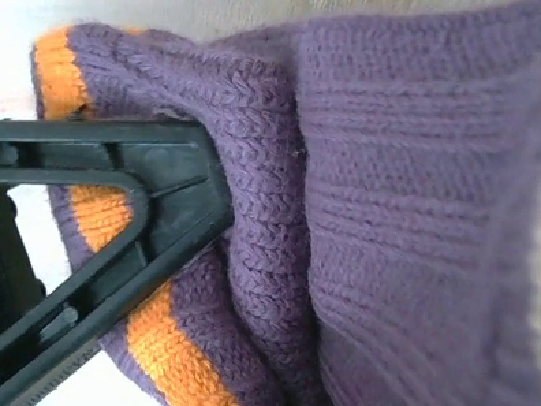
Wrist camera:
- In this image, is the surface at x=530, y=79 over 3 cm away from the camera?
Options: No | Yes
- Yes
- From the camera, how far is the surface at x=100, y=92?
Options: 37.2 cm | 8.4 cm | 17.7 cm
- 8.4 cm
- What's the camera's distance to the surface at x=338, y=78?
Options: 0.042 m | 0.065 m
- 0.065 m
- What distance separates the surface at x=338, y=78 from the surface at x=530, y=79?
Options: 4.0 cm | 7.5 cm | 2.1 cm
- 2.1 cm
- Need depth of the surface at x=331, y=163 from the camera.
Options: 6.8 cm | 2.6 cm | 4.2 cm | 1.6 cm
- 6.8 cm
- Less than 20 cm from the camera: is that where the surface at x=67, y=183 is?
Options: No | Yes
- Yes
